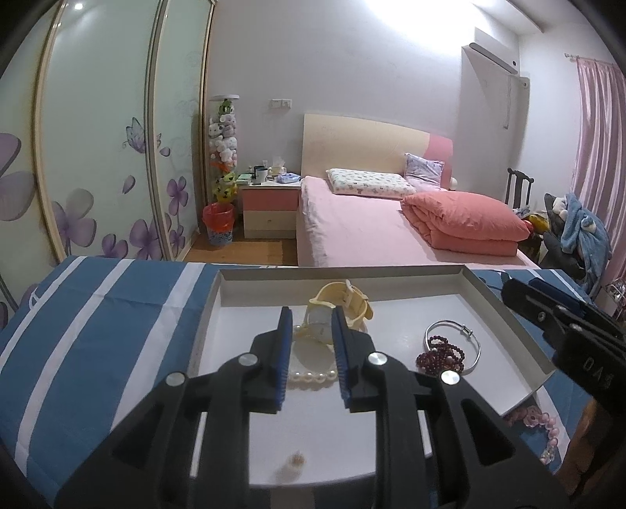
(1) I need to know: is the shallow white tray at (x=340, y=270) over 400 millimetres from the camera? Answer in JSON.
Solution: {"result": false}
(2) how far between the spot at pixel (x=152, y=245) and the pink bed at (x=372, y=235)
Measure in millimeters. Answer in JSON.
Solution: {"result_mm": 1243}
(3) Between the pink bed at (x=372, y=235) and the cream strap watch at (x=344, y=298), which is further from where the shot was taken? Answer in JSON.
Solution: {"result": "pink bed"}
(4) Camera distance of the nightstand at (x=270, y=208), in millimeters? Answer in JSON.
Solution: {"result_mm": 1818}
